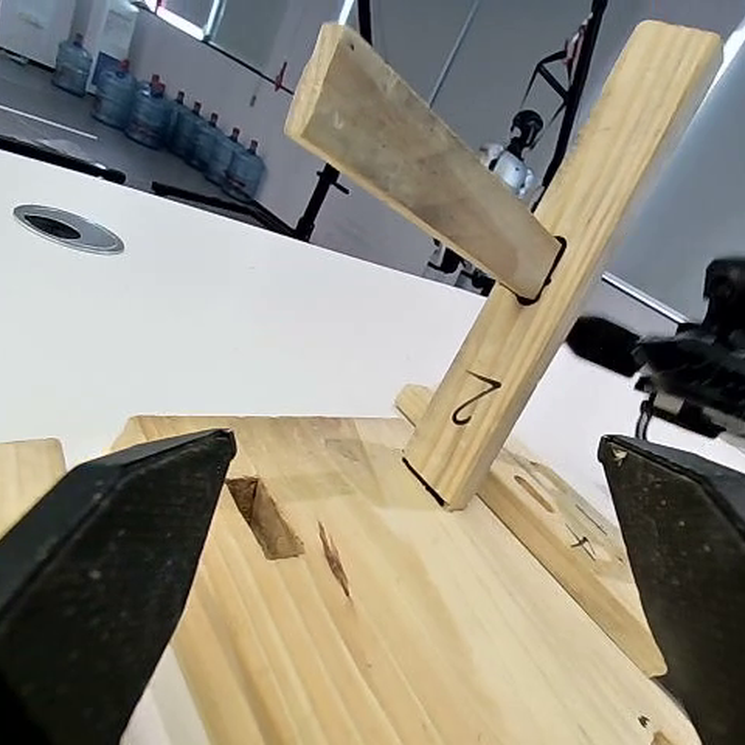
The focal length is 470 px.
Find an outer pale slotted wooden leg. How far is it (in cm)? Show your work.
Position in the image: (668, 62)
Endpoints: (432, 489), (688, 29)
Size in the image = sqrt((688 - 432)**2 + (489 - 29)**2) = 526 px
Actual size ~ 20.8 cm
Distance from the camera = focal length * actual size / size in the image = 470 * 20.8 / 526 = 18.6 cm
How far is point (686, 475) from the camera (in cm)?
7.1
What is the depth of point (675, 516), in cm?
7.2
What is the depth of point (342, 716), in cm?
11.3
